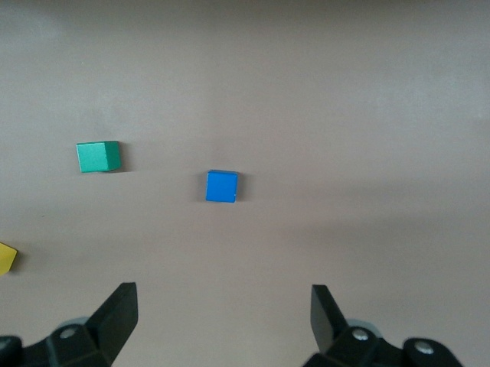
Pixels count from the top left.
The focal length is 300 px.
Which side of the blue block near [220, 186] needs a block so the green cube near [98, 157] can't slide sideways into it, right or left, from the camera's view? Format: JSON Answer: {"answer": "left"}
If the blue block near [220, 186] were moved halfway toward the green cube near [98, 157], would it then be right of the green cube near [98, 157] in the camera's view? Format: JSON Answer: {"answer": "yes"}
